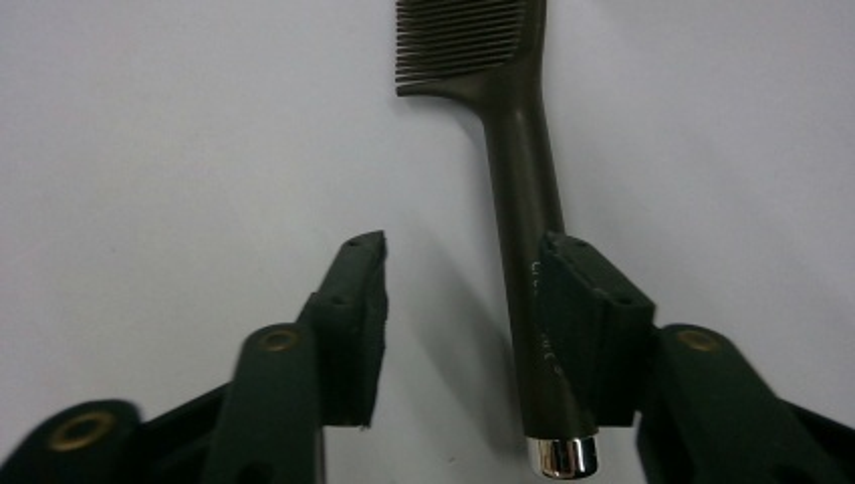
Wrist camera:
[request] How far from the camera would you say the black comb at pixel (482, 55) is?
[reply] 0.136 metres
